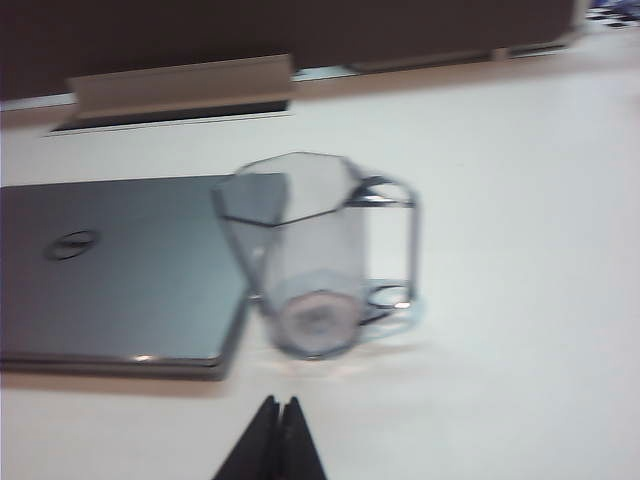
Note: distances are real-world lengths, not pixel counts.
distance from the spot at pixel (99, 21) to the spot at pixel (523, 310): 0.745 m
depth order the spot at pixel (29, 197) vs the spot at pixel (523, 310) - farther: The spot at pixel (29, 197)
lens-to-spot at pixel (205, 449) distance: 0.238 m
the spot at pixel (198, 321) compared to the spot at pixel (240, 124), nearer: The spot at pixel (198, 321)
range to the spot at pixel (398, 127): 0.551 m
